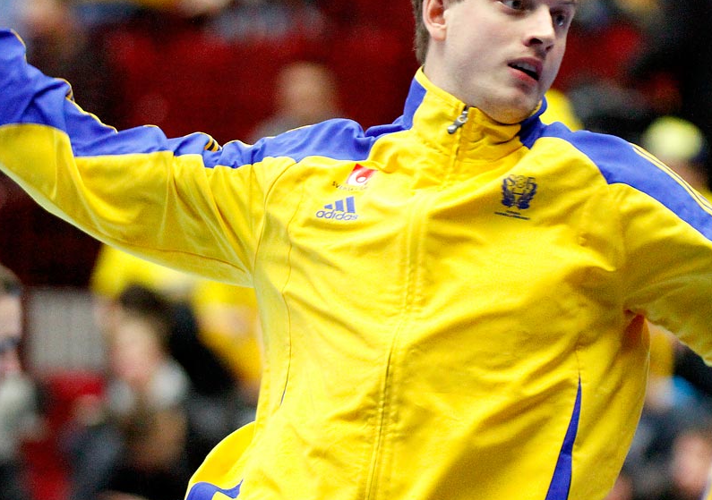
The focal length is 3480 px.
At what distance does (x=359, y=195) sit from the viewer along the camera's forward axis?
23.3 ft

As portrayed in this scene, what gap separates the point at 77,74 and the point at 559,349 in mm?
16622

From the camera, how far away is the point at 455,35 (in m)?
7.24

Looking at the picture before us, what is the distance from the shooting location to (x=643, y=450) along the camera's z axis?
618 inches

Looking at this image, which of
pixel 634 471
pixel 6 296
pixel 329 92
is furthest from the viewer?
pixel 329 92

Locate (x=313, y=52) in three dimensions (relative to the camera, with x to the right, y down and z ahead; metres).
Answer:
(-0.29, -1.32, 23.26)

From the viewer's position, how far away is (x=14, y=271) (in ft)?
70.2

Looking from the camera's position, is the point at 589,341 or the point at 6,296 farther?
the point at 6,296

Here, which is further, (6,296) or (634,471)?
(634,471)

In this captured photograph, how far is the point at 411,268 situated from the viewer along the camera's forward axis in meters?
6.82

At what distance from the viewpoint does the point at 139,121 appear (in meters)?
23.6

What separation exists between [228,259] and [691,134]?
10435mm

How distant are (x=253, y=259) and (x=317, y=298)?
42 cm

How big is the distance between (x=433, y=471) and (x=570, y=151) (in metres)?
0.77

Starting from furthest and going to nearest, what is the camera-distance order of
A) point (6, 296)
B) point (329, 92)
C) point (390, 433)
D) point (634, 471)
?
point (329, 92)
point (634, 471)
point (6, 296)
point (390, 433)

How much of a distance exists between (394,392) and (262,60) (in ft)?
56.0

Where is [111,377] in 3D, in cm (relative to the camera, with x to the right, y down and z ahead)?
(-137, 72, 1952)

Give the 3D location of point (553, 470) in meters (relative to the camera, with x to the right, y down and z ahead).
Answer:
(0.38, 0.43, 6.74)

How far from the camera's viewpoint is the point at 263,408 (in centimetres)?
718

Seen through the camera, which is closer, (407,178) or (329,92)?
(407,178)

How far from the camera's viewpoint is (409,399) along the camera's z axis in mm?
6647

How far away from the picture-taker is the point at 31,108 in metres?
7.50

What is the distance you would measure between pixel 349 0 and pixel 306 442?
17596 millimetres
